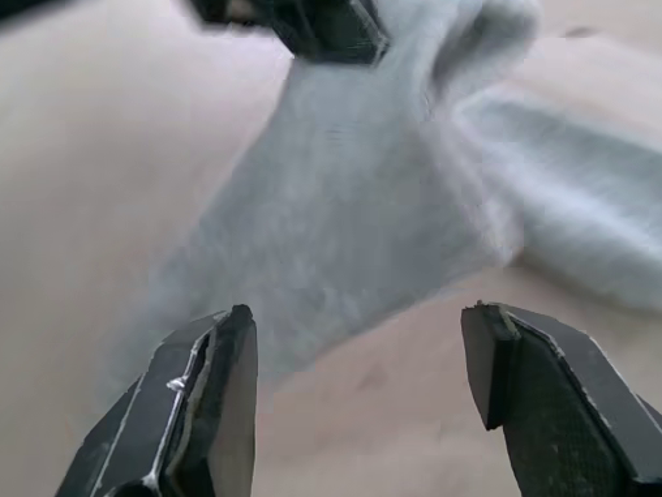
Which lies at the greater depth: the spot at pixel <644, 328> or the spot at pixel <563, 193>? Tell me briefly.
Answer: The spot at pixel <563, 193>, I'd say.
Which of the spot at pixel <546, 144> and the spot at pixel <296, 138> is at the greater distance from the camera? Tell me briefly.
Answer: The spot at pixel <546, 144> is deeper.
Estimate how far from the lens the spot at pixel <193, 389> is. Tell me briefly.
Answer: About 6.6 centimeters from the camera.
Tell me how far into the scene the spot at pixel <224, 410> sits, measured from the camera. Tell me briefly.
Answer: Around 6.5 centimeters.
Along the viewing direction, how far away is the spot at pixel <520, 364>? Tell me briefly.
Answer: It's 8.1 centimeters away.
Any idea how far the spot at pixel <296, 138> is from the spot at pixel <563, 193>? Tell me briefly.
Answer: They're about 12.6 centimeters apart.
